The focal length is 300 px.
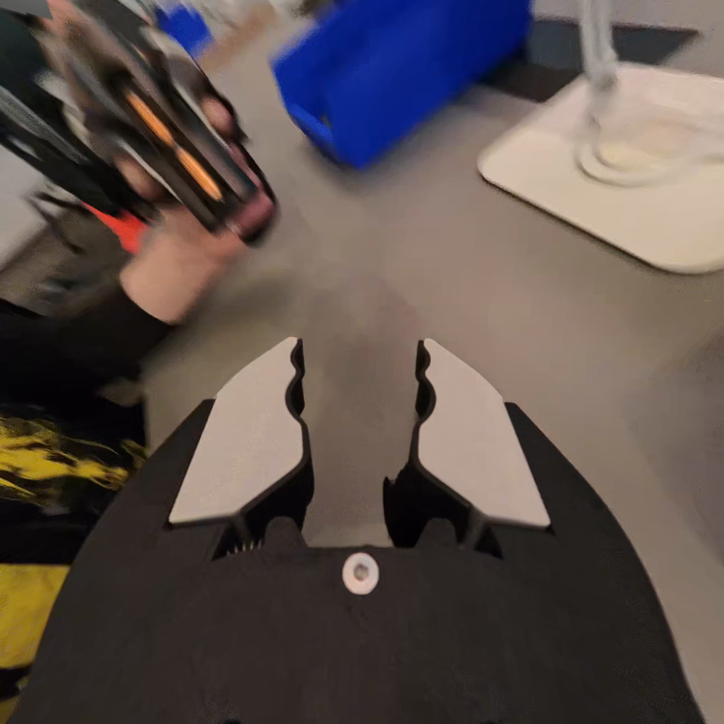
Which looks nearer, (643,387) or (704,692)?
(704,692)

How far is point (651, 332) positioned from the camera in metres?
0.200

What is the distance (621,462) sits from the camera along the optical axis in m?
0.178

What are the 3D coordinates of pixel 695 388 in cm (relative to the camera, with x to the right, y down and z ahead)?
(19.6, 1.6, 17.9)

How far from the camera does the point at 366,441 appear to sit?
246mm

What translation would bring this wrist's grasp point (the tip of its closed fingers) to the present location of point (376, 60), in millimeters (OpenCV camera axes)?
(15, -310, 177)

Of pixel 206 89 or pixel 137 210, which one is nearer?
pixel 206 89

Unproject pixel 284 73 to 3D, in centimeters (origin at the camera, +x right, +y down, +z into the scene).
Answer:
(-11.6, -42.9, 45.1)

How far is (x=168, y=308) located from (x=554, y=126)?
471 mm

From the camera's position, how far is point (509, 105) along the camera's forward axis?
0.347 metres

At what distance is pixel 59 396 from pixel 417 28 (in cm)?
59.1

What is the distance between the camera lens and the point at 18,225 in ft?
12.175

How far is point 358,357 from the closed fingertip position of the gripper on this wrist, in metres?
0.140

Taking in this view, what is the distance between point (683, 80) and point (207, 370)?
0.536 m

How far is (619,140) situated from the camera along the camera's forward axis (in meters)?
0.256

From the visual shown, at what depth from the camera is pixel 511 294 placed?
25.0 cm

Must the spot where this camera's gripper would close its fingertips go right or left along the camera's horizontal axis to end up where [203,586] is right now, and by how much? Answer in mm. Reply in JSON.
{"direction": "left", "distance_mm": 25}

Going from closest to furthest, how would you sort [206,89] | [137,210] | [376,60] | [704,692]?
[704,692], [206,89], [376,60], [137,210]

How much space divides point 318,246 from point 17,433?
0.362 metres

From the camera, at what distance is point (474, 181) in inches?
12.56

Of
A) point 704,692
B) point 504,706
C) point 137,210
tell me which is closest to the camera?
point 504,706

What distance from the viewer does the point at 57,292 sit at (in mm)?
2746

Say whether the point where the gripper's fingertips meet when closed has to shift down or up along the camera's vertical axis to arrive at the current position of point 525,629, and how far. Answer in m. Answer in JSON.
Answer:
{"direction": "down", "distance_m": 0.047}

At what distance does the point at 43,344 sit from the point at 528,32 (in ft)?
2.389

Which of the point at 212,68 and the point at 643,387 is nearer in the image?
the point at 643,387

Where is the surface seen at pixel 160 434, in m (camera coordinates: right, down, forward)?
(-0.229, 0.083, 0.346)

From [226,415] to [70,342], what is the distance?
1.447 ft
